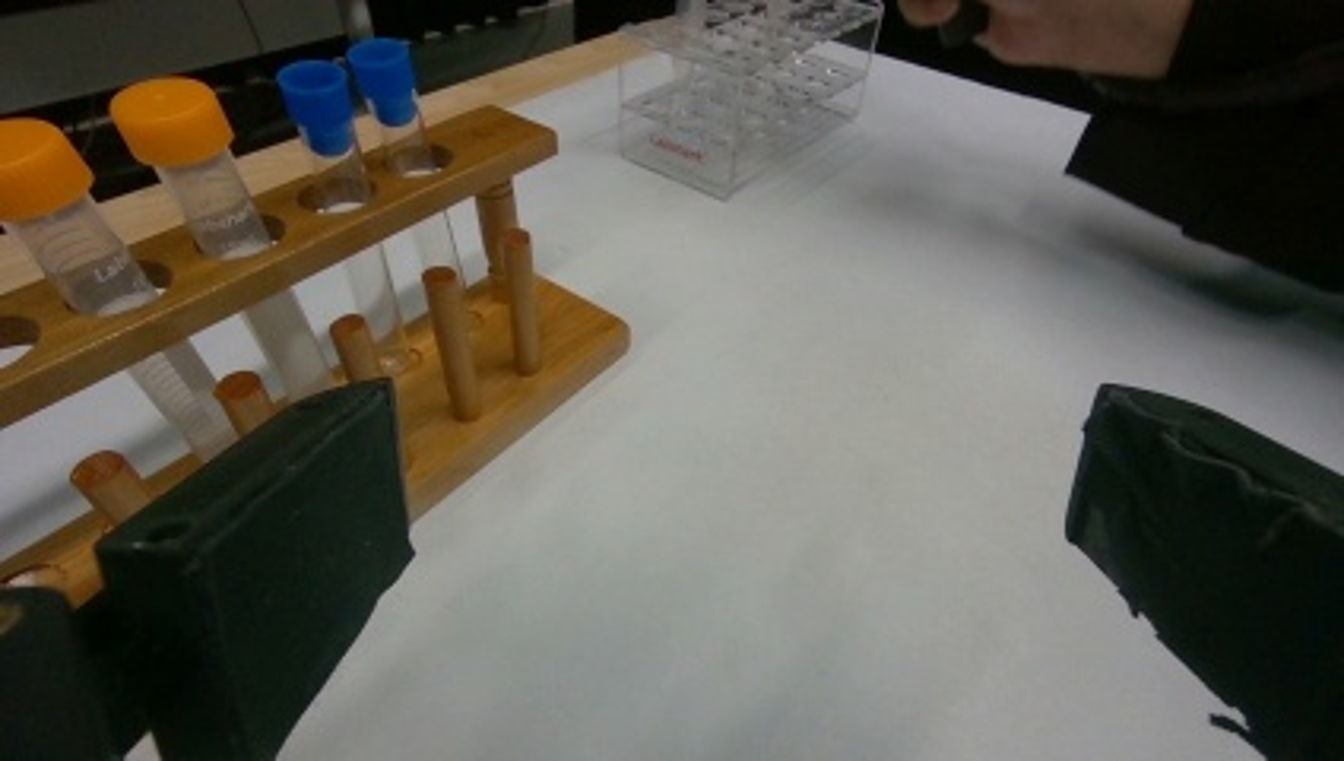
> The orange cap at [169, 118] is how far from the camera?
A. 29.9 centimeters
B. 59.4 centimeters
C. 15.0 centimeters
C.
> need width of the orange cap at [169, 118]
2.1 centimeters
